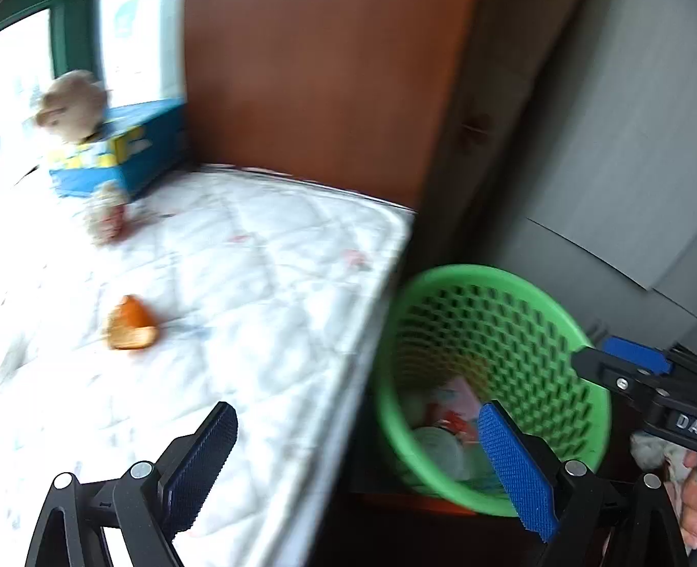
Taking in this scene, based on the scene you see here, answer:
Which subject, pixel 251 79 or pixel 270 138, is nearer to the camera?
pixel 251 79

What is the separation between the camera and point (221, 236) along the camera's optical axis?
273 millimetres

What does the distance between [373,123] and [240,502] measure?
0.322 meters

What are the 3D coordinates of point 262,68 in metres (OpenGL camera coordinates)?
(-0.088, 0.223, -0.261)

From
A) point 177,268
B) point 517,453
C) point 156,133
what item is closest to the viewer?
point 517,453

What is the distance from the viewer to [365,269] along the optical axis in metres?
0.257

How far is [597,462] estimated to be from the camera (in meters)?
0.189

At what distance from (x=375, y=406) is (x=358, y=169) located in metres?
0.236

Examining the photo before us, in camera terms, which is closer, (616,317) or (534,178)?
(534,178)

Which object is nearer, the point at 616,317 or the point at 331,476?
the point at 331,476

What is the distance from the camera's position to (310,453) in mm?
162

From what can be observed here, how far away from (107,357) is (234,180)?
23.8 cm

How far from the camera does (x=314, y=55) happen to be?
241 mm

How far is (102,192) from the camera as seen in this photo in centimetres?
23.4

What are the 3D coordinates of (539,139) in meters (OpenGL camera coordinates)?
(0.352, 0.283, -0.469)

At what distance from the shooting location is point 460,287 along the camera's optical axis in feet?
1.161

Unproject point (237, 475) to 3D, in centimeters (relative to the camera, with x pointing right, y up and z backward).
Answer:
(-6.4, -10.6, -14.5)

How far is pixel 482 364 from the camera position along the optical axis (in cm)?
42.9

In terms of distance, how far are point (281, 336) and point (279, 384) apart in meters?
0.036

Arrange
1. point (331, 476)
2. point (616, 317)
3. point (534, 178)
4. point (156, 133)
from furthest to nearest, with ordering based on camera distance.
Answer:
point (616, 317), point (534, 178), point (156, 133), point (331, 476)

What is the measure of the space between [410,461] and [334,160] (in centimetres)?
29.5

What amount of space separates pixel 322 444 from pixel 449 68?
0.307 meters

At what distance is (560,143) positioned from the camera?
399 millimetres
